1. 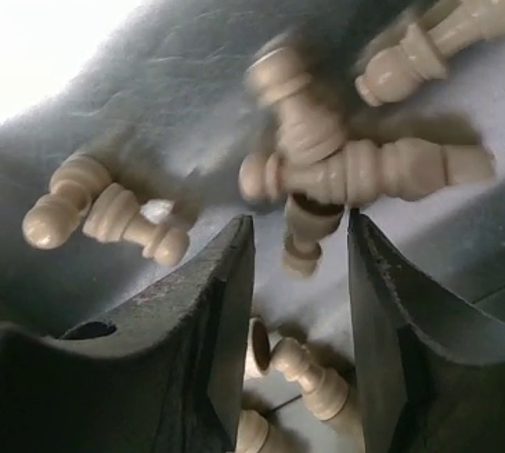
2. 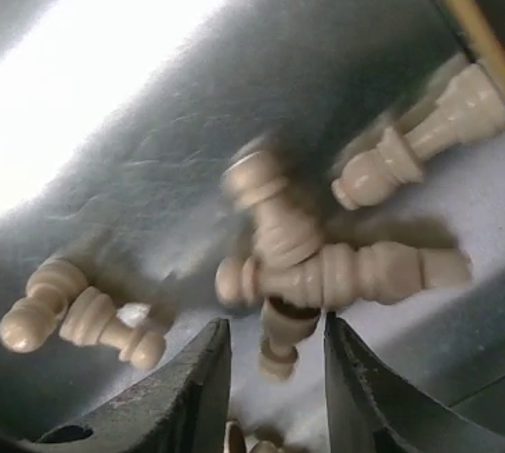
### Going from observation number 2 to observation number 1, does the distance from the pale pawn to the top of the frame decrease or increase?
decrease

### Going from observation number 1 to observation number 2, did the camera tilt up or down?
up

